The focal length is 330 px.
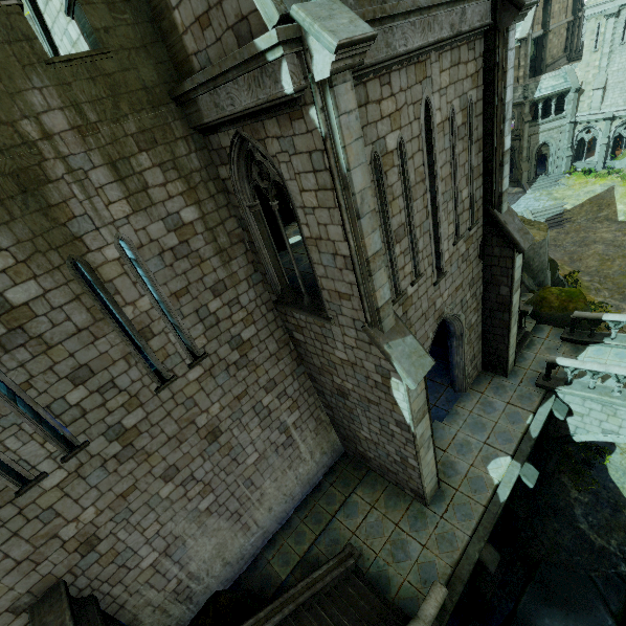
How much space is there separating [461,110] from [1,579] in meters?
15.0

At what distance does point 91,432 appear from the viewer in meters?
7.53

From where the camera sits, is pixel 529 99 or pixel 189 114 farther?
pixel 529 99

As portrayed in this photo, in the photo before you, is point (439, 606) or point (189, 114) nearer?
point (189, 114)

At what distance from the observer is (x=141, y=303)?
302 inches

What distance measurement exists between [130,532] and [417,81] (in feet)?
41.3

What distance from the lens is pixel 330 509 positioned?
11746 millimetres

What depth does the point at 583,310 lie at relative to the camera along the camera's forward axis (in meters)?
15.6

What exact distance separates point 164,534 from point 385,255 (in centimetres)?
940

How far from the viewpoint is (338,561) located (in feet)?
33.2

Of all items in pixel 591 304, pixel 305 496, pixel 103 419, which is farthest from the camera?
pixel 591 304

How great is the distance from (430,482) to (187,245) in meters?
10.2

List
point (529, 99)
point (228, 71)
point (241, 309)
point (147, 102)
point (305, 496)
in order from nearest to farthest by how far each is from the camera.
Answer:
point (228, 71)
point (147, 102)
point (241, 309)
point (305, 496)
point (529, 99)

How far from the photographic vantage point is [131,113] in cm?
674

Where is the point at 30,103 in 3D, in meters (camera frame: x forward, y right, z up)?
(5.73, -4.76, 3.53)

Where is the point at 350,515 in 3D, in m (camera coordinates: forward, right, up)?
(11.47, 1.29, -7.05)

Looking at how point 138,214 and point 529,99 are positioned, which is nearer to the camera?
point 138,214

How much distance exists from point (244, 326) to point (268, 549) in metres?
7.82

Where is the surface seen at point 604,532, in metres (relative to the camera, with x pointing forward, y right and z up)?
(13.97, 12.34, -9.30)

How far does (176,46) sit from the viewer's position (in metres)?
6.65

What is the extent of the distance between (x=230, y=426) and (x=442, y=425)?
8377mm

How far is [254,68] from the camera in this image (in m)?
5.21

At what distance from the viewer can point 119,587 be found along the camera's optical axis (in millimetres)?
8375
